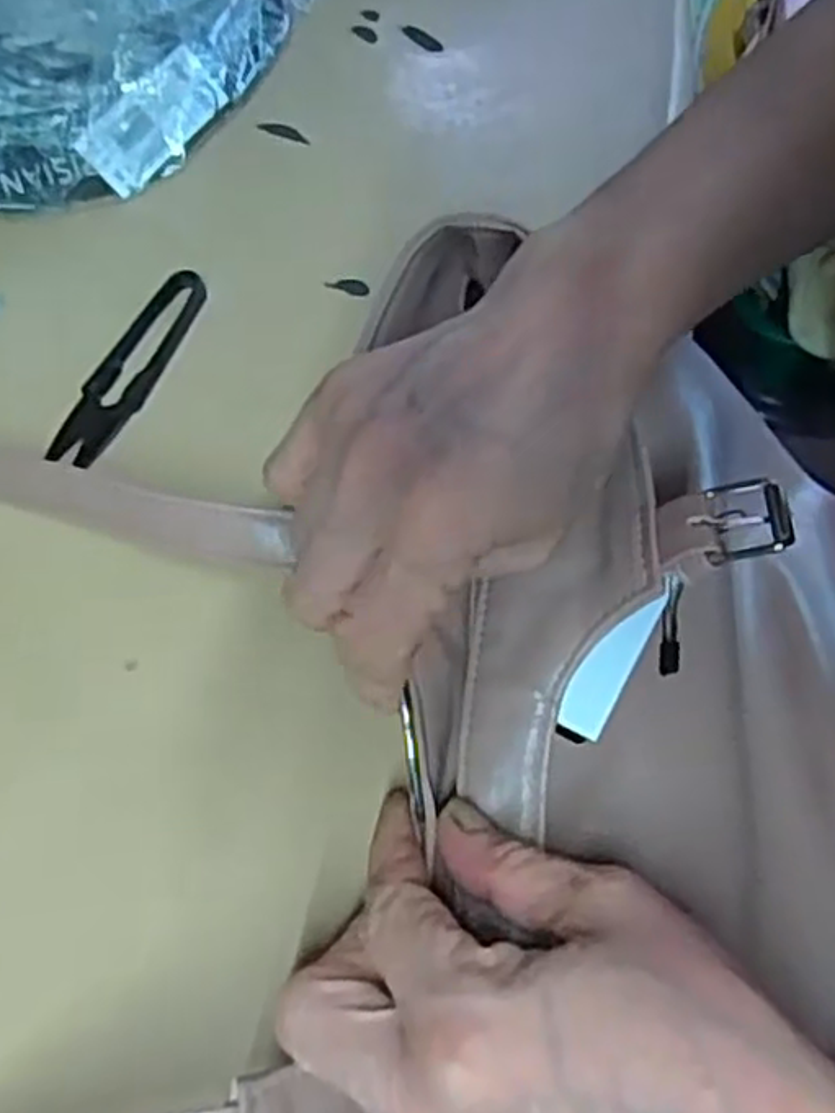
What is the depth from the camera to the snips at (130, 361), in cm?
38.7
